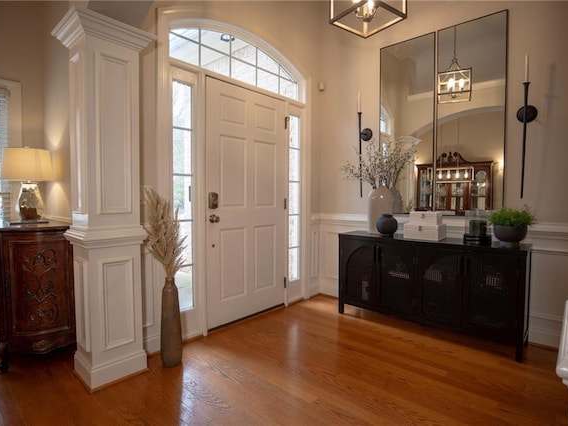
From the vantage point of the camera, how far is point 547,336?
262 centimetres

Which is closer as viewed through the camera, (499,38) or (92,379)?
(92,379)

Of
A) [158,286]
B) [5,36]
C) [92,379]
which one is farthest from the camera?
[5,36]

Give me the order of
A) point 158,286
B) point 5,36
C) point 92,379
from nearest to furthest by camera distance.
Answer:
1. point 92,379
2. point 158,286
3. point 5,36

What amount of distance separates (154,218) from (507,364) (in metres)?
2.66

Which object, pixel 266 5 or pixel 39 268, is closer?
pixel 39 268

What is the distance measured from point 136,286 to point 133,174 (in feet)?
2.46

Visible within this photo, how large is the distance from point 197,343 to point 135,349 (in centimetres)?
56

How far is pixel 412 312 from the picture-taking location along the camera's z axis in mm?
2877

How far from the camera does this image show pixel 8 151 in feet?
8.95

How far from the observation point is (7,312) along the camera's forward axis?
2303 mm

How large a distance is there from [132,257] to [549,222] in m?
3.08

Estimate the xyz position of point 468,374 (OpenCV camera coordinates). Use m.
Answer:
(1.24, 1.08, 2.25)

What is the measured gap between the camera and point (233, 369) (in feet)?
7.69

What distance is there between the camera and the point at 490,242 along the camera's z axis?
2.61 metres

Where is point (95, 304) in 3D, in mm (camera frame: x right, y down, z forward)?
(-1162, 565, 2127)

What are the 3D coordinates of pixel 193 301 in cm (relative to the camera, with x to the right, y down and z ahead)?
(-76, 74, 287)

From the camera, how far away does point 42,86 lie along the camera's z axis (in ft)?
10.7

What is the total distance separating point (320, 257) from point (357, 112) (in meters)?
1.71

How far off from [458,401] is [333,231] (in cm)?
221

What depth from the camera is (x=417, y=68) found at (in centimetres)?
325

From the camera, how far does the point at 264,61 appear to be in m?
3.43
